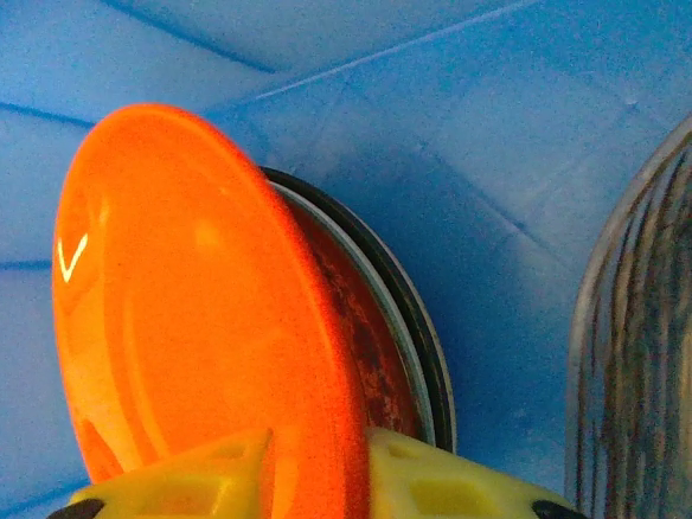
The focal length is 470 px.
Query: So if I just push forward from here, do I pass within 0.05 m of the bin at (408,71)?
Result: no
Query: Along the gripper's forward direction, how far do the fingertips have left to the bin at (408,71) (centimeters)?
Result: 7.6
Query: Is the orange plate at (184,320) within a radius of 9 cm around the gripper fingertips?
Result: yes
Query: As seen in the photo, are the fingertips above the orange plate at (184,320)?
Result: no
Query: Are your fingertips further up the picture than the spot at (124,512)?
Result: yes
